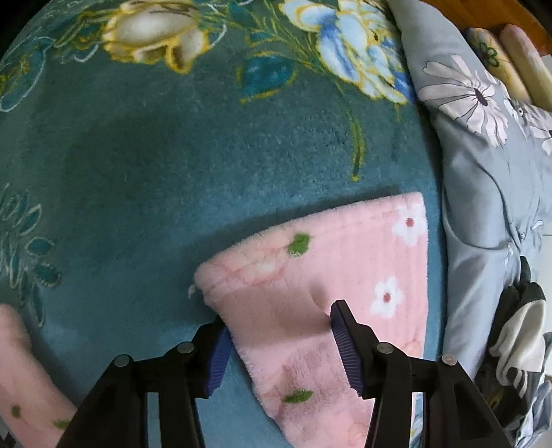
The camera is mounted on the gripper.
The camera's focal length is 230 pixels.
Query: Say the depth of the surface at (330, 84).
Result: 5.3 inches.
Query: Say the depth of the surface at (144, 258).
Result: 3.8 inches.
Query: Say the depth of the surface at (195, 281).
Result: 4.1 inches.
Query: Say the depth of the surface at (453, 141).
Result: 4.9 inches.
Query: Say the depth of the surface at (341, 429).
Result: 4.8 inches.
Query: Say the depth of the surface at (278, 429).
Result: 4.5 inches.
